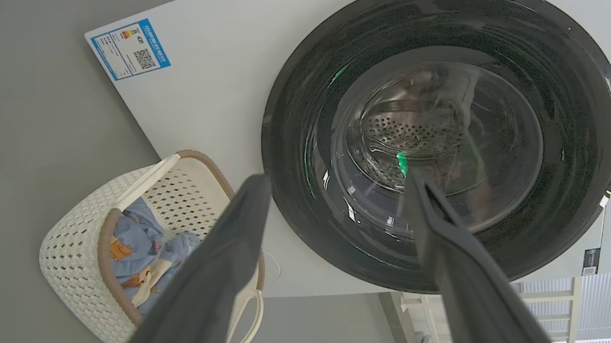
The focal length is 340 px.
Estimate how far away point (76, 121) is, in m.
0.448
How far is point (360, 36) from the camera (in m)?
0.383
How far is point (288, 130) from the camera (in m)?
0.453
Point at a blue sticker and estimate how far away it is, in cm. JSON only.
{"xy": [129, 47], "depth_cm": 45.5}
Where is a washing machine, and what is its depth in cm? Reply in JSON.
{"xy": [482, 47], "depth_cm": 39.7}
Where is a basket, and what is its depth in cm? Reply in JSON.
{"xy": [182, 186], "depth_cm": 51.9}
